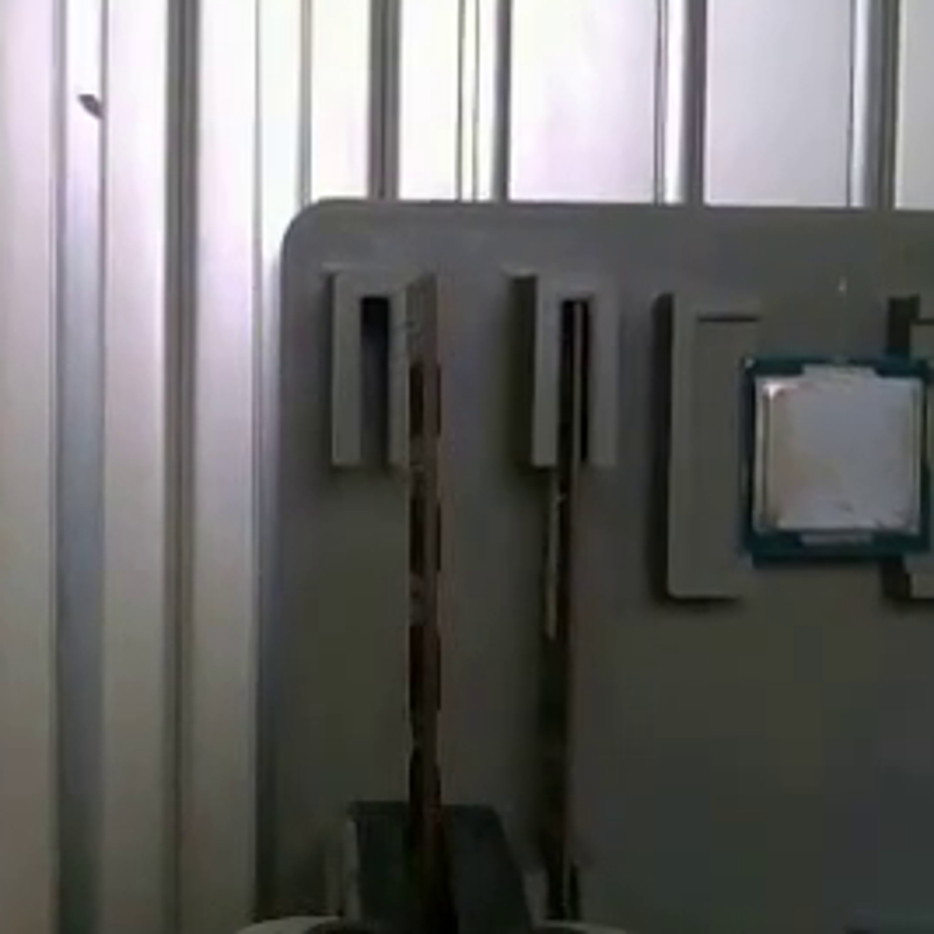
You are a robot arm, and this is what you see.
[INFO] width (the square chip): 0.034 m.
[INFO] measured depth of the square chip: 0.258 m.
